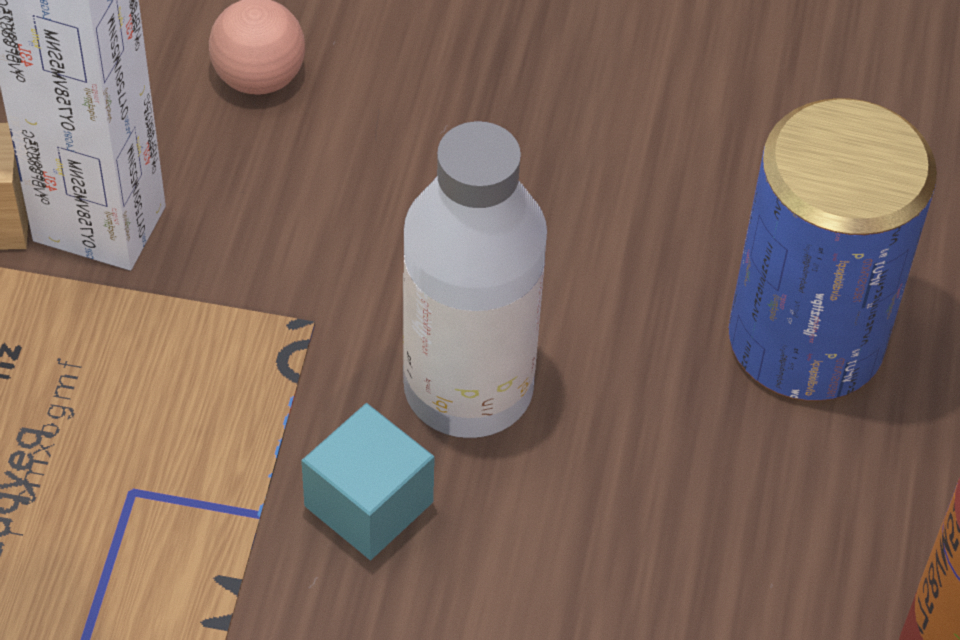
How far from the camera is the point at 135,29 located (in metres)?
0.916

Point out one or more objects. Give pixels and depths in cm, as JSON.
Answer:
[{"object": "cube", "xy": [368, 481], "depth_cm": 89.8}, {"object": "ball", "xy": [256, 46], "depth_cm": 102.3}]

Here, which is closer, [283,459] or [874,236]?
[874,236]

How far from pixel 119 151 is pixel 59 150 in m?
0.025

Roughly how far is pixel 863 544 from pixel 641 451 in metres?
0.096

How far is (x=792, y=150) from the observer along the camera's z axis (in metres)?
0.888

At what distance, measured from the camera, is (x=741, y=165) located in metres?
1.040

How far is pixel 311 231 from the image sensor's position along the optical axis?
1012mm

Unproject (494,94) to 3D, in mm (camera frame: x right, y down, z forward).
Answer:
(7, -102, 1060)

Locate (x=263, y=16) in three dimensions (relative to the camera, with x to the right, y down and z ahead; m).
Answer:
(-0.095, -0.133, 1.026)

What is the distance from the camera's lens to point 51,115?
3.036 ft

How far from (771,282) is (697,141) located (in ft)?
0.484

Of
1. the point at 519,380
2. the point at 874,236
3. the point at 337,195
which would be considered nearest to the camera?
the point at 874,236

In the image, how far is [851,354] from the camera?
0.939 meters

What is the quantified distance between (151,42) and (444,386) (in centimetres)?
25.1

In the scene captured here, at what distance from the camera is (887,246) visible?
0.882m

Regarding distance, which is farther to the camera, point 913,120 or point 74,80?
point 913,120

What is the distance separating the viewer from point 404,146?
1.041 meters
